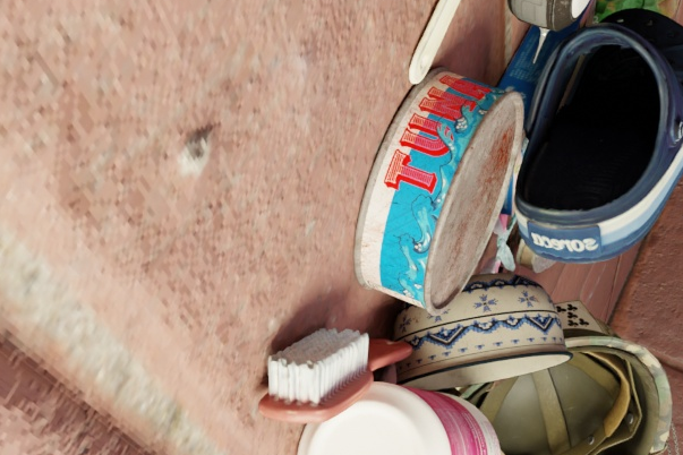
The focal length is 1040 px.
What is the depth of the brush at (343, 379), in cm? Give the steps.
Opposite edges: (265, 416), (400, 341)
Actual span across the view ≈ 8.1 cm
Apparent span = √((400 − 265)² + (416 − 341)²) = 154 px
Depth = focal length × actual span / apparent span = 1040 × 8.1 / 154 = 54.7 cm
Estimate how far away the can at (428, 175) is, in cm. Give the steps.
Opposite edges: (473, 79), (400, 299)
Actual span across the view ≈ 12.8 cm
Apparent span = √((473 − 400)² + (299 − 79)²) = 232 px
Depth = focal length × actual span / apparent span = 1040 × 12.8 / 232 = 57.4 cm
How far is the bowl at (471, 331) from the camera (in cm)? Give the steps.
Opposite edges: (396, 367), (563, 331)
Actual span across the view ≈ 10.9 cm
Apparent span = √((563 − 396)² + (367 − 331)²) = 171 px
Depth = focal length × actual span / apparent span = 1040 × 10.9 / 171 = 66.3 cm
